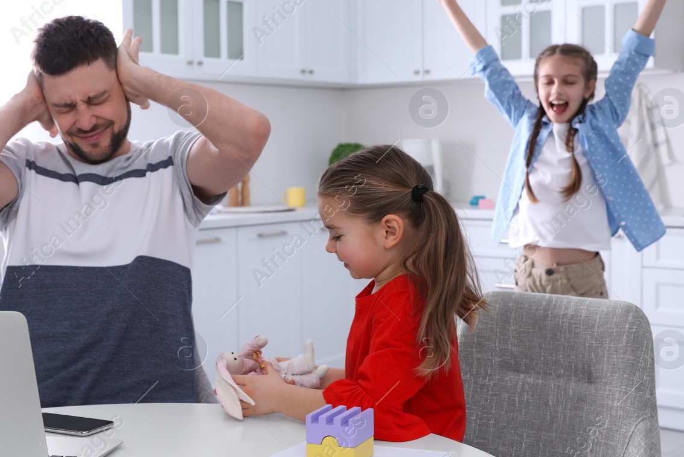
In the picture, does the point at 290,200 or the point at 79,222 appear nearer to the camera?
the point at 79,222

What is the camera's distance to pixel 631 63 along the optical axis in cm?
278

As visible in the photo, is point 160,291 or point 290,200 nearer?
point 160,291

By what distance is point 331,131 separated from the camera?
4822 millimetres

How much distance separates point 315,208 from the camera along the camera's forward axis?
13.4ft

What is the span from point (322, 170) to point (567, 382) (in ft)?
11.6

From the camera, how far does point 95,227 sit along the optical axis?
1.64m

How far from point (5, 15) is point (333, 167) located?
101 inches

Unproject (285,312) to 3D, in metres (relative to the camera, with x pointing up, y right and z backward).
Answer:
(-0.38, -0.26, -3.86)

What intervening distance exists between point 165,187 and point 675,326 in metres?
2.40

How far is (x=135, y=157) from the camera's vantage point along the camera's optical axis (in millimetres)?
1735

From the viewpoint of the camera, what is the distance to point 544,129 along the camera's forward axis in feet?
9.17

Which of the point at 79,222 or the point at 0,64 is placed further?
the point at 0,64

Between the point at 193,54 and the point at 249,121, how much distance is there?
2117 millimetres

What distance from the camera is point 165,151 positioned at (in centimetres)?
175

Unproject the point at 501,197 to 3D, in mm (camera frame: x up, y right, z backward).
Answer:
(105, 550, -2950)

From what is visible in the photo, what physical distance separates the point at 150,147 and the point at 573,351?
0.94 m

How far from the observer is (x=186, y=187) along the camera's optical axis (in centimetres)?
172

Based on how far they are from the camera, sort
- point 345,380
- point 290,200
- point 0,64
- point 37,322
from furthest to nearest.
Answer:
point 290,200 > point 0,64 > point 37,322 > point 345,380

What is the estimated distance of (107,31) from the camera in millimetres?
1657

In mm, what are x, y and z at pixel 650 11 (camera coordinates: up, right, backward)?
(681, 969, -2713)

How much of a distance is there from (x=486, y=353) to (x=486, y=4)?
9.53ft

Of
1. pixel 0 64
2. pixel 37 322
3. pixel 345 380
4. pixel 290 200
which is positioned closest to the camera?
pixel 345 380
